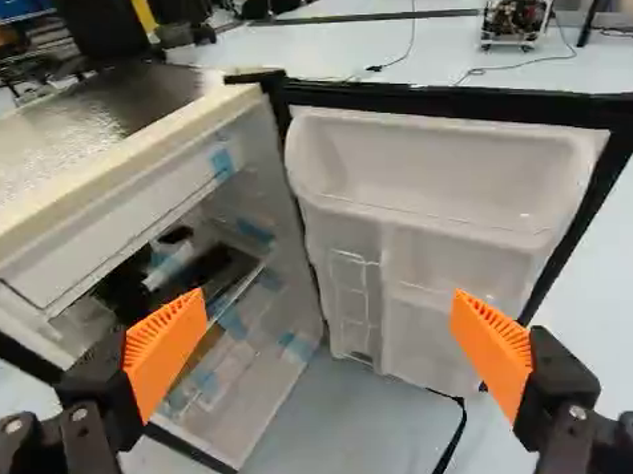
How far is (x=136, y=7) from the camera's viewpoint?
3643mm

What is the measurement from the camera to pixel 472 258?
1.618 feet

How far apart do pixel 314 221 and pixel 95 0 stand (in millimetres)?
3983

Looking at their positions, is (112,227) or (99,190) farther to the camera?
(112,227)

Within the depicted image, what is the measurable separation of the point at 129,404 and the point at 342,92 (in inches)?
16.69

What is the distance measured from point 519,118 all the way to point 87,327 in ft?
2.69

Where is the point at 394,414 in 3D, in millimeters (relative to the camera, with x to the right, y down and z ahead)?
(207, 471, 840)

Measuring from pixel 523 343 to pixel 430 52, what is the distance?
3401 millimetres

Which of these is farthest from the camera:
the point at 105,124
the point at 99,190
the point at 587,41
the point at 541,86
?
the point at 587,41

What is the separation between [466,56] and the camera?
2672 millimetres

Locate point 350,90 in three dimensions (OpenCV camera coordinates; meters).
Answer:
(0.047, -0.202, 0.429)

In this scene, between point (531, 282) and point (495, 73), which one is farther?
point (495, 73)

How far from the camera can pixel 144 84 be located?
531 mm

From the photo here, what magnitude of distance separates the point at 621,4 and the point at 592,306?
10.644 feet

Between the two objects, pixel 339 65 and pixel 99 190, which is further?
pixel 339 65

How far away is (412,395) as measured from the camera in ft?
2.85

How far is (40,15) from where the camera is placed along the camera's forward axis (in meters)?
3.18

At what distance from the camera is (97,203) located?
1.125 feet

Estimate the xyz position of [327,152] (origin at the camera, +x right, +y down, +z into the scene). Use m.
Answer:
(0.019, -0.138, 0.510)

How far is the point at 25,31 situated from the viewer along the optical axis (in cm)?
343.9

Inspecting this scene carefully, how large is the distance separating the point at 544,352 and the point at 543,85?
273.8 centimetres

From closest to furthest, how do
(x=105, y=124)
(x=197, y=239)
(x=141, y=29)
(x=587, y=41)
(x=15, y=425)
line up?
(x=15, y=425) < (x=105, y=124) < (x=197, y=239) < (x=587, y=41) < (x=141, y=29)

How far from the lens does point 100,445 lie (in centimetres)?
9.7
